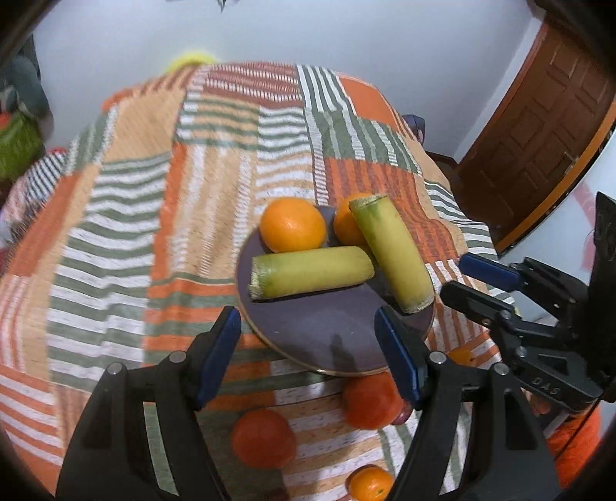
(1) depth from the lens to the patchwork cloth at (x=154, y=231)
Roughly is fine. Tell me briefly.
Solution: It's about 21 cm away.
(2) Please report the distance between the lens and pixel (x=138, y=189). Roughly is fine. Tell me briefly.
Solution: 23 cm from the camera.
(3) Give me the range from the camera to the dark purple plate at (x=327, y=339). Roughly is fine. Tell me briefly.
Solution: I'd estimate 18 cm.
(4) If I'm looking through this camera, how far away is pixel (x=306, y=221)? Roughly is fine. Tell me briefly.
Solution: It's roughly 21 cm from the lens.
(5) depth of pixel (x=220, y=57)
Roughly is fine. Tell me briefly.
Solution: 76 cm or so.
